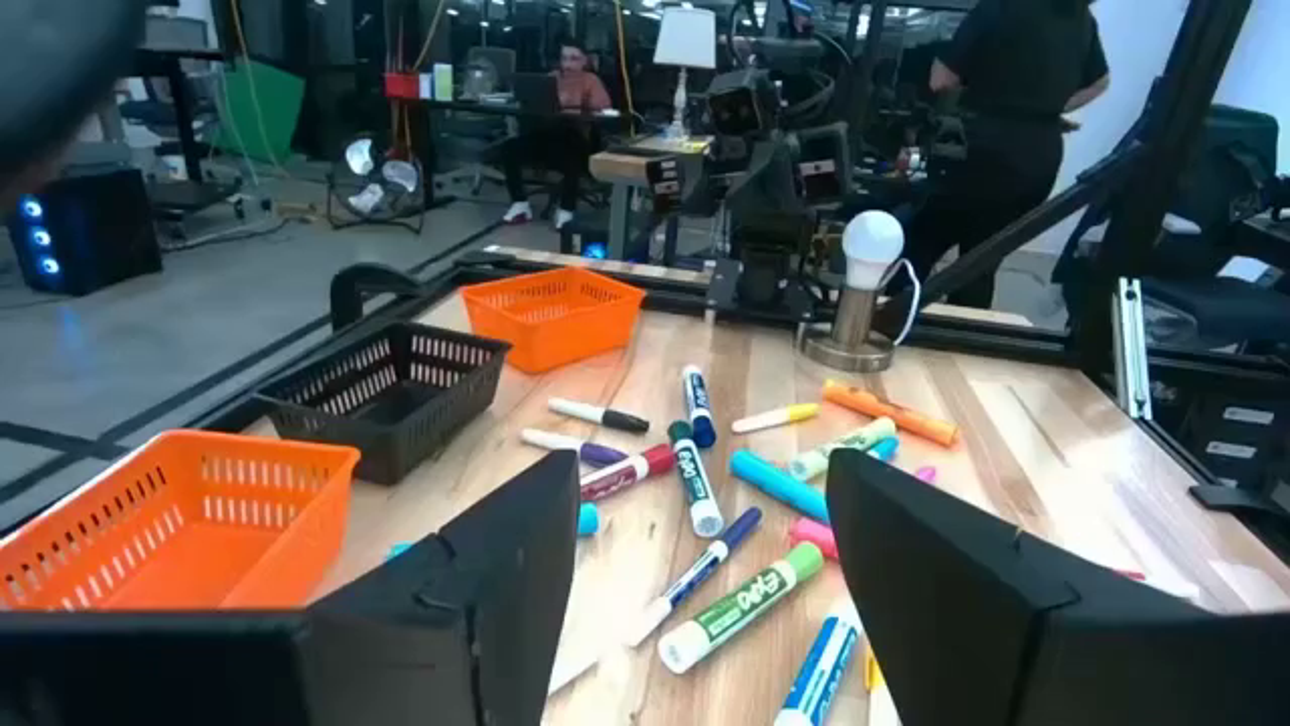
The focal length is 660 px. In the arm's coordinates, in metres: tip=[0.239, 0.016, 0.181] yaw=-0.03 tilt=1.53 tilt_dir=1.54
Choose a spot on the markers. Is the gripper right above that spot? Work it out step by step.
Markers: at (694, 474)
Where the gripper would land: below the picture
Error right in the picture ≈ 0.027 m
Error up in the picture ≈ 0.286 m
Picture right, in the arm's axes = (cos(yaw), sin(yaw)) = (cos(-0.03), sin(-0.03)) = (1.000, -0.030)
Picture up, in the arm's axes = (-sin(yaw), cos(yaw)) = (0.030, 1.000)
Move = error right × picture right + error up × picture up = 0.027 × (1.000, -0.030) + 0.286 × (0.030, 1.000) = (0.036, 0.285) m
Goal = tip + move = (0.239, 0.016) + (0.036, 0.285) = (0.275, 0.301) m
Length of the move = √(0.036² + 0.285²) = 0.287 m
Lined up (within 0.02 m)? 0.287 ≥ 0.02, so no
